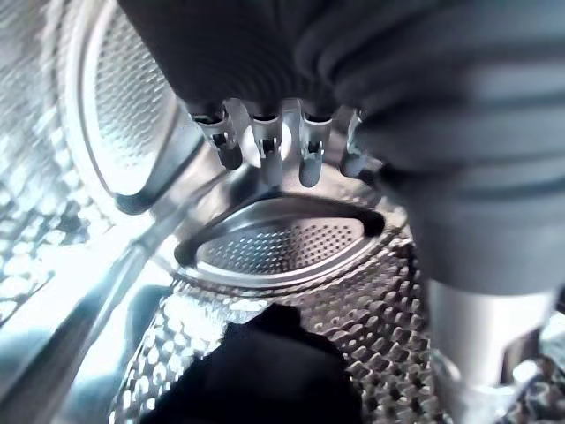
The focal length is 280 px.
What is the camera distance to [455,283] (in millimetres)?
66

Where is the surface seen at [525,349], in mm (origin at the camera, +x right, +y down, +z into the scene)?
(58, 30, 67)

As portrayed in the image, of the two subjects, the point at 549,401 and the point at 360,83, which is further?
the point at 549,401

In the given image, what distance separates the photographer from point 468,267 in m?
0.061

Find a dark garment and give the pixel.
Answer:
(265, 371)

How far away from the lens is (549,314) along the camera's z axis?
6.7 cm

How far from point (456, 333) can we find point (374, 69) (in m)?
0.066

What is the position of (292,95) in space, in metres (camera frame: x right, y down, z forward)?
(0.001, -0.044, 0.092)

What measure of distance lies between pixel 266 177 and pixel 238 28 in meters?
0.204

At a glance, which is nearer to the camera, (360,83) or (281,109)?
(360,83)

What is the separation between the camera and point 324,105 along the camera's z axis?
117 millimetres

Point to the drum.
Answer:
(290,242)

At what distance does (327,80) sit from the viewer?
6.7 cm

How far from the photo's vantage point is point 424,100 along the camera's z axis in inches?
1.98

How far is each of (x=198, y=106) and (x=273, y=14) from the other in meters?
0.056

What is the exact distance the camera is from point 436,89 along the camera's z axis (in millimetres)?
48

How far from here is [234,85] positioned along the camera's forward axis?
88 millimetres

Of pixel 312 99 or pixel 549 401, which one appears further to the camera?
pixel 549 401
